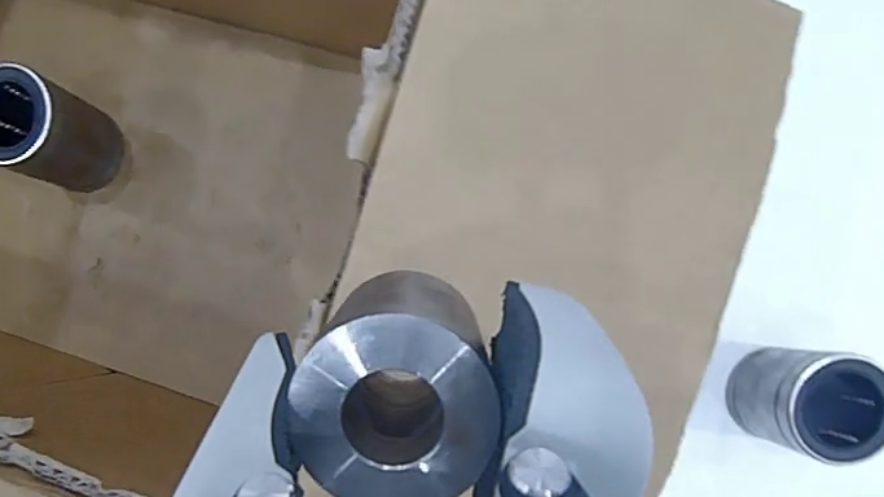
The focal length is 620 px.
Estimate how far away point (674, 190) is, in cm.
19.2
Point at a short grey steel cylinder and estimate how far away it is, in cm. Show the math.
Position in the image: (38, 130)
Edges: (28, 175), (56, 86)
Apparent span = sqrt((56 - 28)^2 + (175 - 86)^2) = 93 px
Actual span: about 4.7 cm
Depth = focal length * actual span / apparent span = 620 * 4.7 / 93 = 31.3 cm
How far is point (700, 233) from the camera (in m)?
0.19
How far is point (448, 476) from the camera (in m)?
0.10
